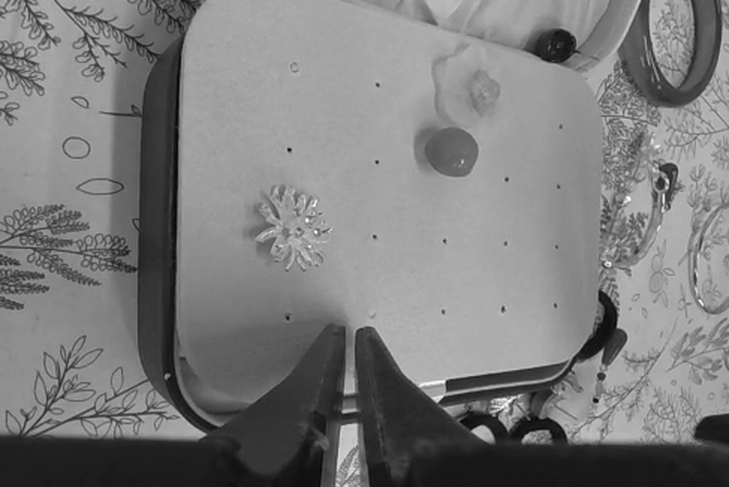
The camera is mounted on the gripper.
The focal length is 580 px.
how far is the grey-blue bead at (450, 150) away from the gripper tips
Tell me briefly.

Something like 0.060 m.

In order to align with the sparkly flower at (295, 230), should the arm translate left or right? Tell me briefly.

Left!

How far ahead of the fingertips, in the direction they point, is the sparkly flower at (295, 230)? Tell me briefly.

Something like 0.018 m.

